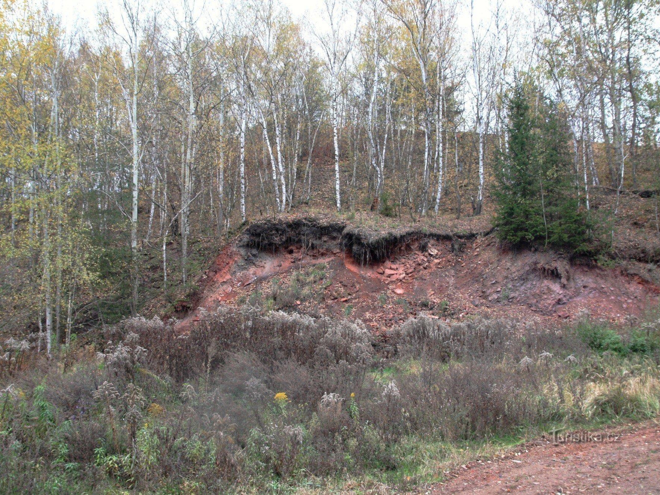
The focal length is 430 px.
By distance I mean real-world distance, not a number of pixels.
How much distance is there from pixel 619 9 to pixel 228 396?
60.6 feet

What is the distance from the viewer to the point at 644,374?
6971 mm

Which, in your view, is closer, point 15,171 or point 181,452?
point 181,452

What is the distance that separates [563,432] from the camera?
5712 millimetres

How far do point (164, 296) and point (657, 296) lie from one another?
1674cm

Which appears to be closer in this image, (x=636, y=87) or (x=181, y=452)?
(x=181, y=452)

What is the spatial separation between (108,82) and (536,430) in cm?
2199

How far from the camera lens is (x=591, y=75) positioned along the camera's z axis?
16564 mm

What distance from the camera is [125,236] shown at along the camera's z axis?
16.3m

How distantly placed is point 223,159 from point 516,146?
43.0 feet

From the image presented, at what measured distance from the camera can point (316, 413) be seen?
5.86 meters

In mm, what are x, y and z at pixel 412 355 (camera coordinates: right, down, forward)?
(1908, 2530, 9999)

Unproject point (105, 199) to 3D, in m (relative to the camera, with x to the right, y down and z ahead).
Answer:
(-9.74, -2.09, 18.22)

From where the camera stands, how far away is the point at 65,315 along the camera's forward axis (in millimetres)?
14922

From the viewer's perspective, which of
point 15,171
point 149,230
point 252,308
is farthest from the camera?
point 149,230

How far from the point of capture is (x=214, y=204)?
89.1 feet

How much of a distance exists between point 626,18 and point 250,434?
18.4 meters

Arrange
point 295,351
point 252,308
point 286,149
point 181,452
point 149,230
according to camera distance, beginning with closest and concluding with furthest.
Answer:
point 181,452 < point 295,351 < point 252,308 < point 149,230 < point 286,149

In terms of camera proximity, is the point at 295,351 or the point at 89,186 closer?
the point at 295,351

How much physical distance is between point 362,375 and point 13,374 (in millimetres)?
5944

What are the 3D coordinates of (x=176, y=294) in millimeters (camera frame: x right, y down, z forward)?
(-6040, 1855, 16613)

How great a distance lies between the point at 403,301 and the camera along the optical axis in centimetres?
1467

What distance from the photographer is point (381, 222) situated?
17765 mm
